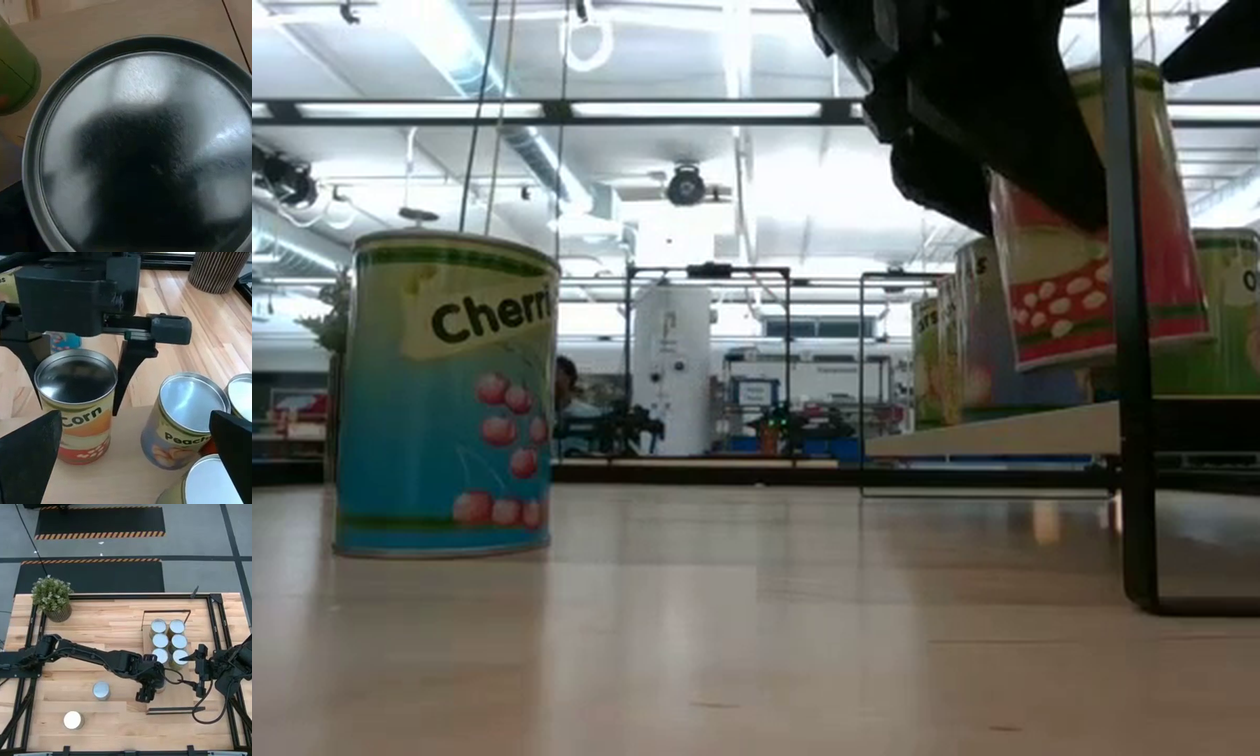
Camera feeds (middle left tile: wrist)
[INFO] the corn can @ 76,406 forward separation from the jaw tips along the gripper's pointing direction: 5.8 centimeters.
[INFO] the corn can @ 76,406 sideways distance from gripper: 4.2 centimeters left.
